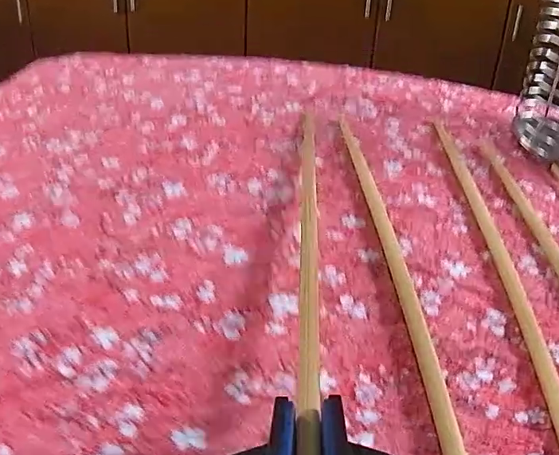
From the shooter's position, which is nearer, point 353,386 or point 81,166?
point 353,386

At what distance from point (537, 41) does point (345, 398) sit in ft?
0.88

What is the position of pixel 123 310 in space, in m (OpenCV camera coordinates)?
(-0.060, 0.031, 0.181)

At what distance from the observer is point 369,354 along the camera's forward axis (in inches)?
6.58

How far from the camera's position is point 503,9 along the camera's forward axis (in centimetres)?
122.2

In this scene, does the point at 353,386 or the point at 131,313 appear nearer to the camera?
the point at 353,386

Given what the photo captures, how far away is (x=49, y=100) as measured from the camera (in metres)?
0.35

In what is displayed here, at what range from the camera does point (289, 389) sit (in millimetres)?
154

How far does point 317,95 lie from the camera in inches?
14.35

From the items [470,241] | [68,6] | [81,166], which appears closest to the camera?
[470,241]

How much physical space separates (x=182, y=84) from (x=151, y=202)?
17.1 cm

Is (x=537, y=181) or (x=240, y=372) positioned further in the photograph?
(x=537, y=181)

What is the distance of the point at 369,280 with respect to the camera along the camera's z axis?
199 mm

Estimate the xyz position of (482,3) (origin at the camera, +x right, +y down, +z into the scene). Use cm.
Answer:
(56.4, -65.9, 122.4)

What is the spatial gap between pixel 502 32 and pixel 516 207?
49.99 inches

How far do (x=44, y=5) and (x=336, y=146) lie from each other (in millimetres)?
1513

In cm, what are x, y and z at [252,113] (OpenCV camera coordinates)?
(-1.9, -7.8, 33.1)

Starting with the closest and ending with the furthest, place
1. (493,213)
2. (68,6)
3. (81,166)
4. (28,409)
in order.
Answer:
(28,409), (493,213), (81,166), (68,6)

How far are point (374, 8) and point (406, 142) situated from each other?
1154mm

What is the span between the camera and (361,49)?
1.38 m

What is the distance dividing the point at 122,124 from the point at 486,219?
23.4 cm

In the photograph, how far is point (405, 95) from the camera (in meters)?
0.38
